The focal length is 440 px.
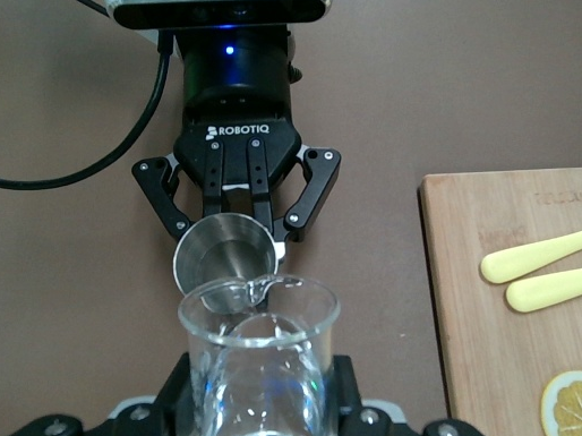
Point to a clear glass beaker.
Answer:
(262, 336)

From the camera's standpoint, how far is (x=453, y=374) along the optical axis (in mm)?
292

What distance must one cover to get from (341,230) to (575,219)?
0.579 ft

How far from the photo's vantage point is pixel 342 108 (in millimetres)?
396

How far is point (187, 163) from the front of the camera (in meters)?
0.258

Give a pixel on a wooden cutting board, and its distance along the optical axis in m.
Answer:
[476,321], 0.303 m

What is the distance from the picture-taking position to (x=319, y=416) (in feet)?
0.422

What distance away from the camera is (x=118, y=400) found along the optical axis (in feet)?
1.037

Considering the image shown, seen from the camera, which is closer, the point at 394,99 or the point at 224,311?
the point at 224,311

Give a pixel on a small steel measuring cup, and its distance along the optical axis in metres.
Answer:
[228,262], 0.228 metres

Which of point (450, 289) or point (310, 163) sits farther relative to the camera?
point (450, 289)

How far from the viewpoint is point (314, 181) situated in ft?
0.838

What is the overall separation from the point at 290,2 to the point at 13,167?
313mm

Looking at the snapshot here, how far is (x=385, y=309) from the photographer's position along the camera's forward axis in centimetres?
32.8

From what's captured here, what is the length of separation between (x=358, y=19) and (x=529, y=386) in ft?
1.164

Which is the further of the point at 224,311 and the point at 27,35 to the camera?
the point at 27,35

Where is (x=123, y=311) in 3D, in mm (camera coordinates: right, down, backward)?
(-129, 73, -340)

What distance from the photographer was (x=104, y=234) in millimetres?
365

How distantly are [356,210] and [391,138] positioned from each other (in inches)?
2.94

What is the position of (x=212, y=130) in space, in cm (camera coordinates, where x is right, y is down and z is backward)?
(-4.7, -5.2, -26.2)
